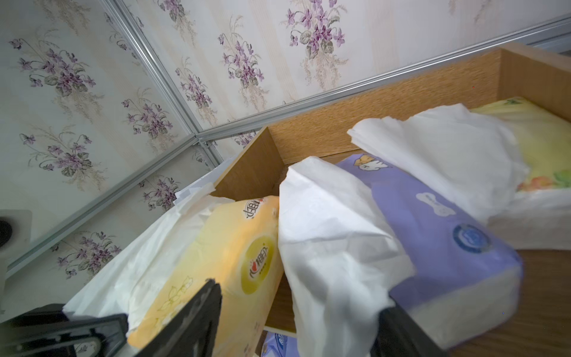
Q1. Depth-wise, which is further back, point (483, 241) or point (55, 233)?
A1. point (55, 233)

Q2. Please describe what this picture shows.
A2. The picture shows a gripper reaching towards soft packs of tissues in yellow and purple wrapping in and around an open wooden box, with floral-patterned wallpaper behind.

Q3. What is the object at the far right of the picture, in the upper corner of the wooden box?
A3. A yellow-green pack of tissues

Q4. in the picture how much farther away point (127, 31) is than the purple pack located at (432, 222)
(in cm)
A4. 47.0

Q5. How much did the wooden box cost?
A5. The photo does not reveal its price.

